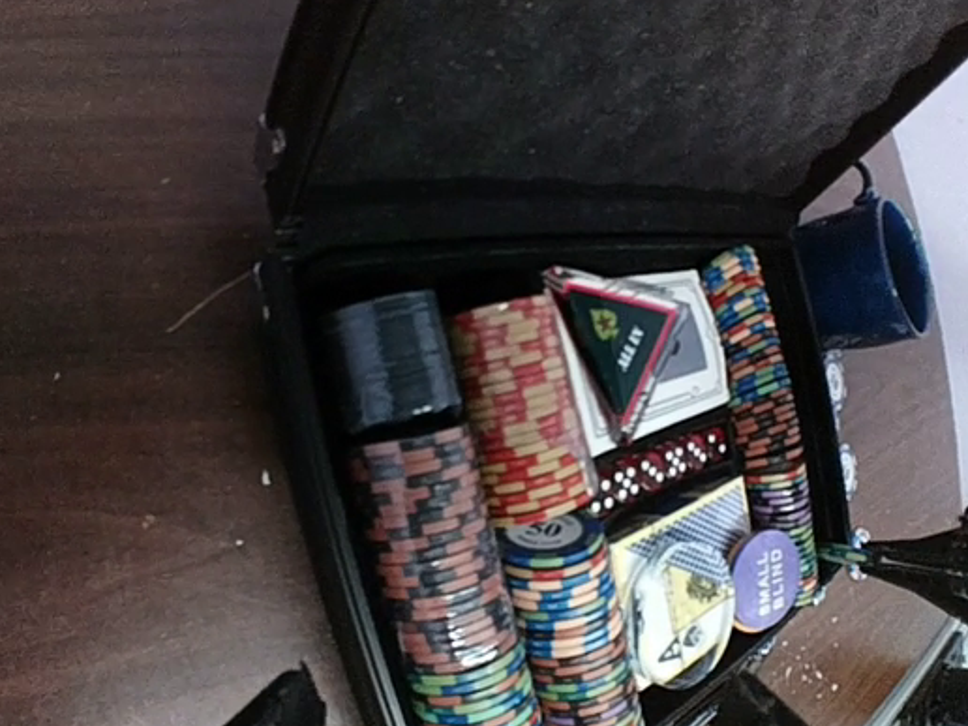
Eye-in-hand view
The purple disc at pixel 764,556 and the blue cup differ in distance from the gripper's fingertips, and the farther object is the blue cup.
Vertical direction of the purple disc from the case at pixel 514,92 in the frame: down
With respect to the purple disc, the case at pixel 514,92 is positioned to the left in the frame.
